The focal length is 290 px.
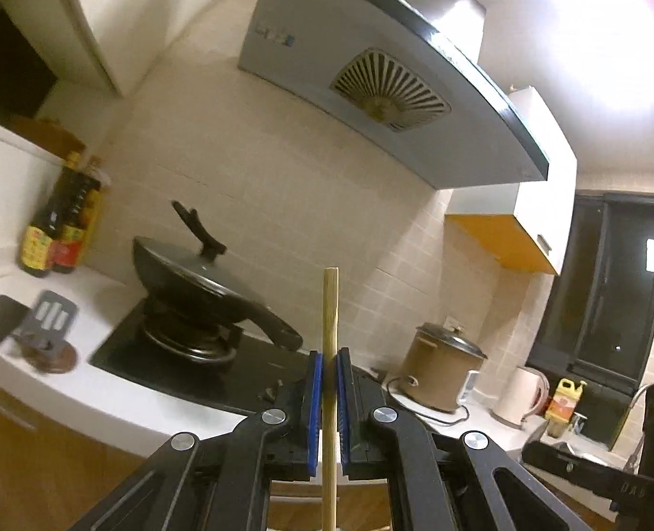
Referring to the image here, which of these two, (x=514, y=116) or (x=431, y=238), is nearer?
(x=514, y=116)

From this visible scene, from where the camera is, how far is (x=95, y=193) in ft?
1.832

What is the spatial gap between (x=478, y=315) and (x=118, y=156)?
1.622 m

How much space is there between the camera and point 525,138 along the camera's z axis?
0.596 m

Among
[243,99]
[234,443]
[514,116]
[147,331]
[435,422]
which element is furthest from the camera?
[243,99]

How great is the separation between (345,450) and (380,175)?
102.9 cm

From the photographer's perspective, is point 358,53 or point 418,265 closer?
point 358,53

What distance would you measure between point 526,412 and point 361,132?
1.234 m

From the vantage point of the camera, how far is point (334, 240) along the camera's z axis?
3.177ft

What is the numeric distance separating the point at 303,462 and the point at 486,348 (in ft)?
4.866

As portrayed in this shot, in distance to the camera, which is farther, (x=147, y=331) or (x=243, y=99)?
(x=243, y=99)

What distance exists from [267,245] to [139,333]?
19.54 inches

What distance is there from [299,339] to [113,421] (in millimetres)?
248

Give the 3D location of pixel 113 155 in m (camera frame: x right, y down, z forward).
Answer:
(-0.637, -0.345, 0.656)

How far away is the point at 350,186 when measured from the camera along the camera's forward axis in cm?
96.7

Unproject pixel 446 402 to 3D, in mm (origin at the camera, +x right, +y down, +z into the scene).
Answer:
(373, 422, 781)

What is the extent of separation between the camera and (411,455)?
0.199ft

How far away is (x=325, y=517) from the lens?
0.097 meters

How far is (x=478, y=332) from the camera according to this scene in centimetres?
132.3

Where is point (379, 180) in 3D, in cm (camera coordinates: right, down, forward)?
(18.8, -30.8, 100.9)

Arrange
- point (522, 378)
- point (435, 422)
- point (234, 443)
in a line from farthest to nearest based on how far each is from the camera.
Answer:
1. point (522, 378)
2. point (435, 422)
3. point (234, 443)

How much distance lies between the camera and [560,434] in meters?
0.824

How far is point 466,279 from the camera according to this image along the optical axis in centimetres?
123.7
